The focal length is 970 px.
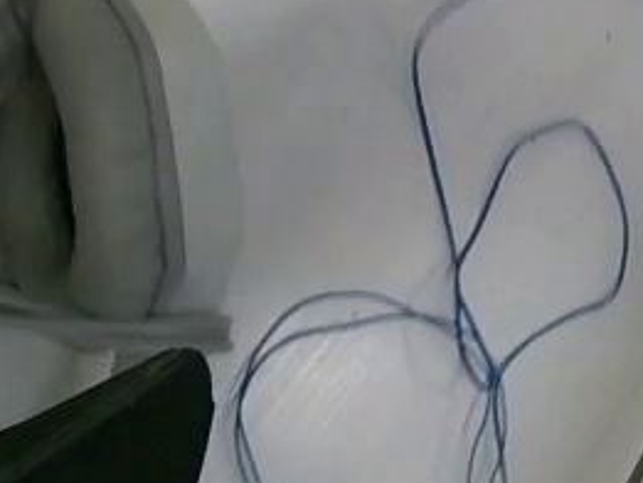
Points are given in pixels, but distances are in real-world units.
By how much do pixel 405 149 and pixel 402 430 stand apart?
126 mm

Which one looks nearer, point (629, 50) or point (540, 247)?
point (540, 247)

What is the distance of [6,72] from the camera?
10.80 inches

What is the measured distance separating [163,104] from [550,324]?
27.2cm

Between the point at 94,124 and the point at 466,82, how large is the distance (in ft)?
0.792

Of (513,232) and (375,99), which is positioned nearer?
(375,99)

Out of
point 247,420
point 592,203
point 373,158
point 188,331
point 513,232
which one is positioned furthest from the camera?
point 592,203

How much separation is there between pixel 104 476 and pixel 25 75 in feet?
0.623

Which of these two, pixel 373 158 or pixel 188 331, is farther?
pixel 373 158

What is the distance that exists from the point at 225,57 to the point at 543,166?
17.4 centimetres

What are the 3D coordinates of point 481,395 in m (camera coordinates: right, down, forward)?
(0.076, 0.073, 0.451)

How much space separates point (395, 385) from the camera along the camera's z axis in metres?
0.427

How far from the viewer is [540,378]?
18.55 inches

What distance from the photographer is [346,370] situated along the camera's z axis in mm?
416

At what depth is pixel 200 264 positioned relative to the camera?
0.928 feet

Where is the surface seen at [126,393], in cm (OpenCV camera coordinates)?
(-2.5, 2.0, 13.1)

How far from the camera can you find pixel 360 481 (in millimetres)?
415

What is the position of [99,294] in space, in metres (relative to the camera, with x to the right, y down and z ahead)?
(-0.059, 0.015, 0.277)

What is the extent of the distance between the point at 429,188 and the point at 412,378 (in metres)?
0.087

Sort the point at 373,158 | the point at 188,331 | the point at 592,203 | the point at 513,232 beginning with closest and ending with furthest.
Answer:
the point at 188,331
the point at 373,158
the point at 513,232
the point at 592,203

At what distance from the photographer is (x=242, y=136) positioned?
400mm

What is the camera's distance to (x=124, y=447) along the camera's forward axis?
0.412 feet

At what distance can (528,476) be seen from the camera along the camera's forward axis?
462 mm
